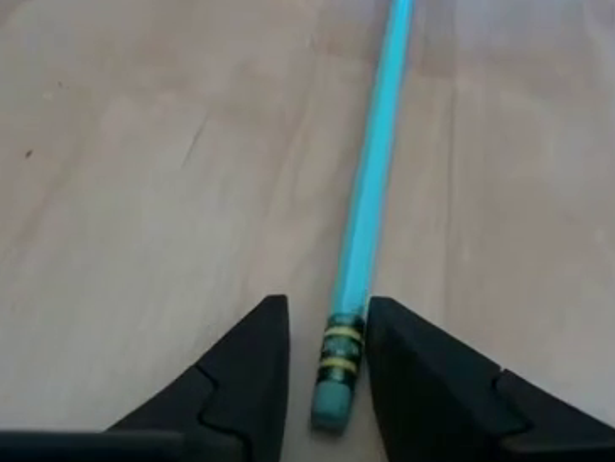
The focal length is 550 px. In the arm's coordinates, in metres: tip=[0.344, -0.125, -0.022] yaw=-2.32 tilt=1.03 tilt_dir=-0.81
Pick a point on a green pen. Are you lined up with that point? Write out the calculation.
Green pen: pixel (369, 197)
Where the gripper would land if lowered vertically: (312, 324)
Offset right in the picture: about 0.010 m
Offset up in the picture: about 0.020 m
Picture right, in the arm's axes = (cos(yaw), sin(yaw)) = (cos(-2.32), sin(-2.32)) = (-0.681, -0.732)
Picture up, in the arm's axes = (-sin(yaw), cos(yaw)) = (0.732, -0.681)
Move = offset right * picture right + offset up * picture up = 0.010 * (-0.681, -0.732) + 0.020 * (0.732, -0.681) = (0.008, -0.021) m
New position = tip + move = (0.344, -0.125) + (0.008, -0.021) = (0.352, -0.146) m
Length of the move = sqrt(0.008^2 + (-0.021)^2) = 0.022 m
Lined up (within 0.02 m)? 0.022 >= 0.02, so no
